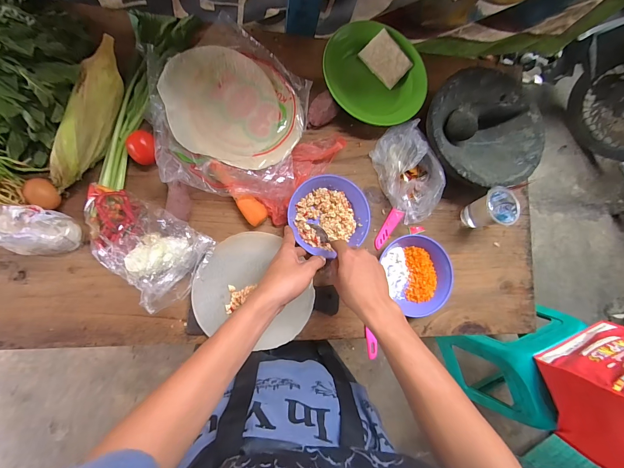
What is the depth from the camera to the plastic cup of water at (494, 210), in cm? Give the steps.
Edges: (460, 212), (520, 208)
Actual size parallel to the image plane ≈ 11.8 cm
Size in the image = sqrt((520 - 460)^2 + (212 - 208)^2) = 60 px
Focal length ≈ 310 px
Distance = focal length * actual size / size in the image = 310 * 11.8 / 60 = 61.0 cm
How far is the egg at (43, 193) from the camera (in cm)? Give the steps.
Edges: (22, 193), (60, 193)
Actual size parallel to the image plane ≈ 6.0 cm
Size in the image = 60 - 22 = 38 px
Distance = focal length * actual size / size in the image = 310 * 6.0 / 38 = 48.9 cm
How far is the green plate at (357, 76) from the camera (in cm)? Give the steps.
Edges: (322, 72), (426, 72)
Actual size parallel to the image plane ≈ 21.0 cm
Size in the image = 426 - 322 = 104 px
Distance = focal length * actual size / size in the image = 310 * 21.0 / 104 = 62.6 cm
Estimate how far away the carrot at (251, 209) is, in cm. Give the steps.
Edges: (240, 196), (260, 225)
Actual size parallel to the image plane ≈ 6.4 cm
Size in the image = sqrt((260 - 240)^2 + (225 - 196)^2) = 35 px
Distance = focal length * actual size / size in the image = 310 * 6.4 / 35 = 56.7 cm
